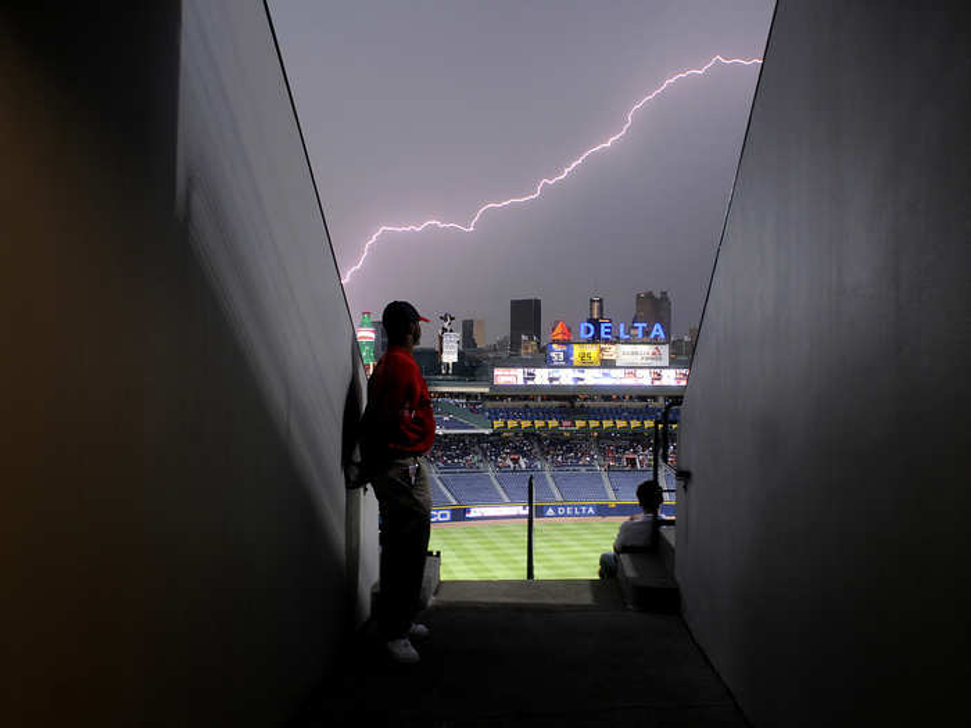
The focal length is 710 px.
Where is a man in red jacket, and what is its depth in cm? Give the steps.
Location: (400, 476)
Endpoints: (397, 301), (402, 662)
Apparent size = √((402 − 397)² + (662 − 301)²) = 361 px
Real size ≈ 182.0 cm
Depth = focal length × real size / apparent size = 710 × 182.0 / 361 = 358.0 cm
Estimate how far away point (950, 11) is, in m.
2.935
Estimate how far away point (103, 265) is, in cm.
292.8
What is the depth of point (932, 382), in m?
2.947
